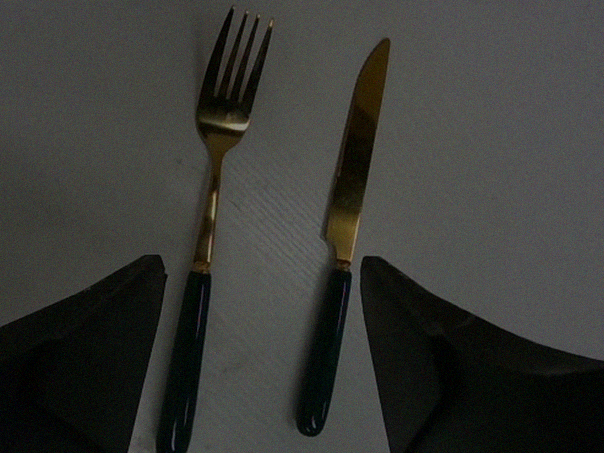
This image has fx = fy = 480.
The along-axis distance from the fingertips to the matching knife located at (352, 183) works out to 0.076 m.
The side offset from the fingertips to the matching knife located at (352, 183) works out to 0.038 m to the right.
